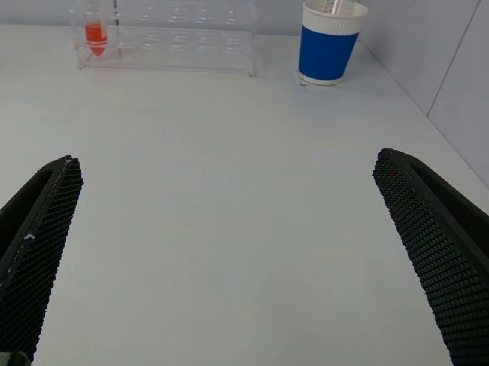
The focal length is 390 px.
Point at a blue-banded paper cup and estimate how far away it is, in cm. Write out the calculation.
Location: (329, 30)
Edges: (329, 85), (336, 1)
Apparent size = √((336 - 329)² + (85 - 1)²) = 84 px
Physical size ≈ 10.2 cm
Depth = focal length × physical size / apparent size = 390 × 10.2 / 84 = 47.4 cm
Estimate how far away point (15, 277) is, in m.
0.079
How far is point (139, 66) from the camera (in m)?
0.528
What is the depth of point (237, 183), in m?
0.341
